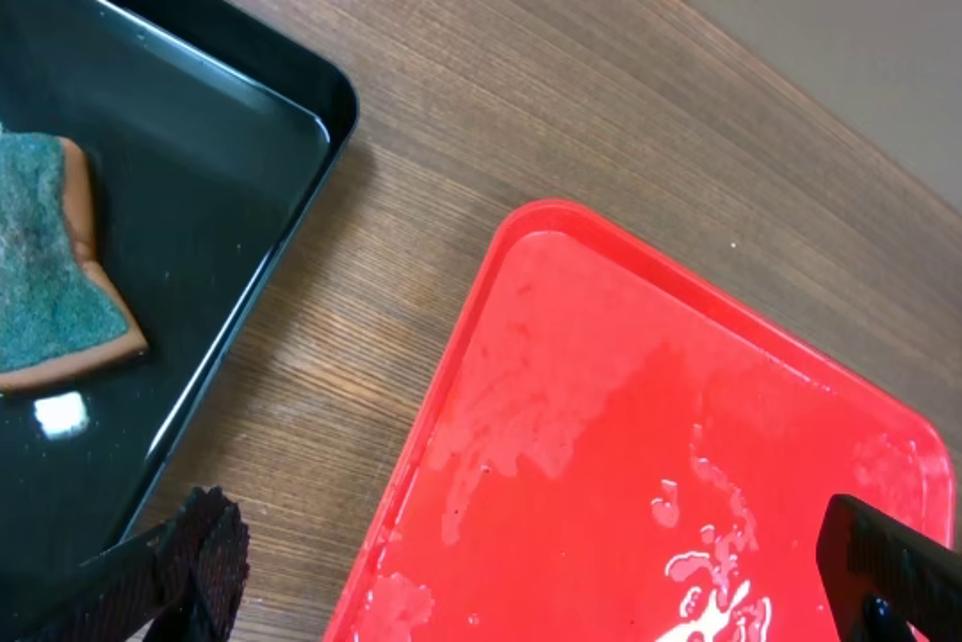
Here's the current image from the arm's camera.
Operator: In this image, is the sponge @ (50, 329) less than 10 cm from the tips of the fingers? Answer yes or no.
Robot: no
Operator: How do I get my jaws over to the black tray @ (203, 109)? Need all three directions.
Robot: left 15.9 cm / up 4.3 cm / forward 22.3 cm
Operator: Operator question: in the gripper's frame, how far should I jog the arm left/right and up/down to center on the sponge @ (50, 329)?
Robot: left 17.6 cm / down 2.2 cm
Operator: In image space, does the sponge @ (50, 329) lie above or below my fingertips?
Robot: above
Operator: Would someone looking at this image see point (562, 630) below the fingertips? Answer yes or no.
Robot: yes
